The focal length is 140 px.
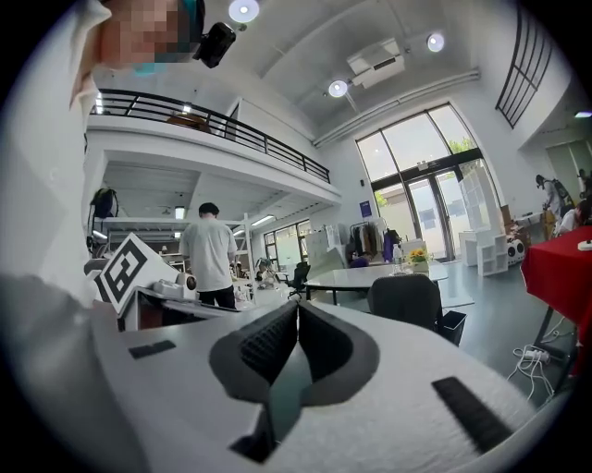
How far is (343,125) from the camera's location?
12.312 ft

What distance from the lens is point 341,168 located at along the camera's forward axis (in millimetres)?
4421

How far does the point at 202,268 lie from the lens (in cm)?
114.6

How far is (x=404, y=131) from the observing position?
311.3 cm

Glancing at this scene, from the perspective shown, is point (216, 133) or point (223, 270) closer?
point (223, 270)

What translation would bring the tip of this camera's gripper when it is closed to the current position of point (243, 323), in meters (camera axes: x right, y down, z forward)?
(-0.019, -0.007, -0.046)

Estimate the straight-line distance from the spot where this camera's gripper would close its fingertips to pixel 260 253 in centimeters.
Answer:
647.8

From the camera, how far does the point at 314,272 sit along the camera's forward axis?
4.256 meters

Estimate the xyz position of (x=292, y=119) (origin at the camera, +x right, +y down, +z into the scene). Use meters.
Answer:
(-0.109, -3.623, 3.792)

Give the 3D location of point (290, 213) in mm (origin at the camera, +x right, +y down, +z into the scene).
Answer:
(-221, -766, 5817)

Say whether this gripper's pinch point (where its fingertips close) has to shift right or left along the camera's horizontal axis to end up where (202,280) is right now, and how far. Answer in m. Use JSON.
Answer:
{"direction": "left", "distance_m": 0.876}

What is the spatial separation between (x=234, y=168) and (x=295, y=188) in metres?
1.332

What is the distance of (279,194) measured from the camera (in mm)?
3629

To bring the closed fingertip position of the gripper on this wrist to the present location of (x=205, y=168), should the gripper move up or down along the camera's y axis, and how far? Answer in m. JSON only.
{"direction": "up", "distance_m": 0.959}

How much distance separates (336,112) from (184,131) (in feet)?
16.611

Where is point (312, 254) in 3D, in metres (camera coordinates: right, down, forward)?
(0.552, 0.775, 4.768)

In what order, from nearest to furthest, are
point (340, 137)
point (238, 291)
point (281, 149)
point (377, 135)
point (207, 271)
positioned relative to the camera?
1. point (207, 271)
2. point (238, 291)
3. point (281, 149)
4. point (377, 135)
5. point (340, 137)

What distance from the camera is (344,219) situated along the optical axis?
14.385 ft

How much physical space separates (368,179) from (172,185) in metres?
5.015

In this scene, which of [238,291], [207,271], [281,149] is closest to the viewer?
[207,271]

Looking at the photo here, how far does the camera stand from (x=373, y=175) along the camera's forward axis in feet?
12.939

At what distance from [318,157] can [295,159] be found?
1.465 m

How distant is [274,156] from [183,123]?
6.603ft

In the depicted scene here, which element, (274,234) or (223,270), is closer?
(223,270)

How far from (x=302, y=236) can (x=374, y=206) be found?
293.4cm

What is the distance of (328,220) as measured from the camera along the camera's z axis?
188.04 inches

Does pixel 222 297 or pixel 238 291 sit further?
pixel 238 291
